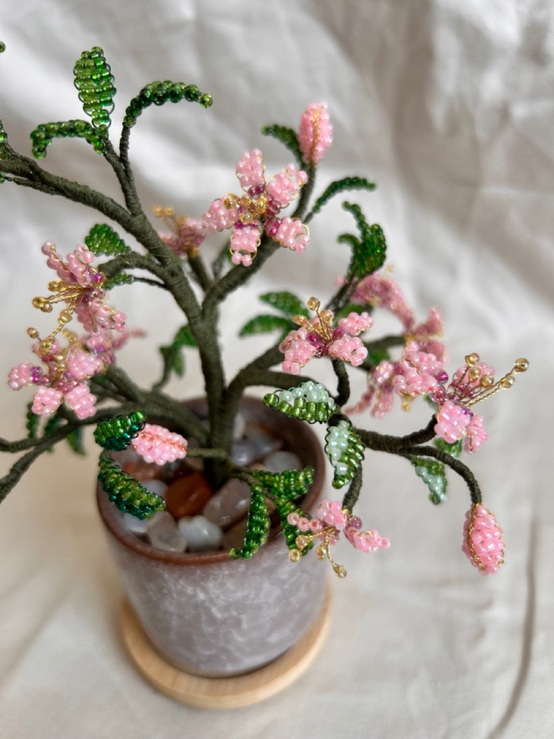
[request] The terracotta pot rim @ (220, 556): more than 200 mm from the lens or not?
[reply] yes
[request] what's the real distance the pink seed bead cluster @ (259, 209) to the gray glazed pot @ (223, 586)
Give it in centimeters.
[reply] 14.1 cm
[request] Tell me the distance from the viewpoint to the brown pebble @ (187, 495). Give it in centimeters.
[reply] 42.9 cm
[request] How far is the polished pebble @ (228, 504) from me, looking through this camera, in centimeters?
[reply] 42.1 cm
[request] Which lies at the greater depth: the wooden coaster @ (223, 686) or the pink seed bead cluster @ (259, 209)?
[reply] the wooden coaster
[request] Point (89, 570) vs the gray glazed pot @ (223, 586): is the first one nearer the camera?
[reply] no
